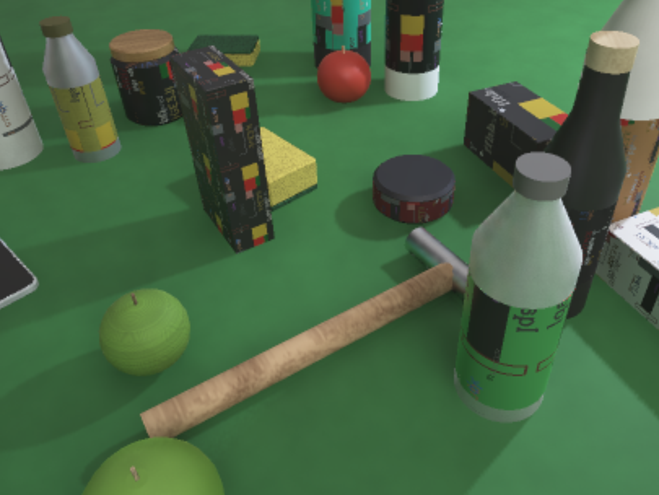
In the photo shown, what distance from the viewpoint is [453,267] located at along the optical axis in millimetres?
507

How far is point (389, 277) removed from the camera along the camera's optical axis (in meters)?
0.538

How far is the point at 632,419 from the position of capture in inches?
16.45

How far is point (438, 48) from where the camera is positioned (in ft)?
2.506

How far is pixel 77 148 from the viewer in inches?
27.53

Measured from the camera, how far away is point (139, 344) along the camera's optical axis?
1.418 ft

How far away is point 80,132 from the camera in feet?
2.239

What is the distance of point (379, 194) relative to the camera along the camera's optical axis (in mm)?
591

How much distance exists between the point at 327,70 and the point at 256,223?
29.2cm

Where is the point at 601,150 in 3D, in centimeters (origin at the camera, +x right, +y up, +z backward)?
(18.6, 6.7, -39.0)

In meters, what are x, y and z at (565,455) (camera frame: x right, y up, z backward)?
(0.160, -0.139, -0.401)
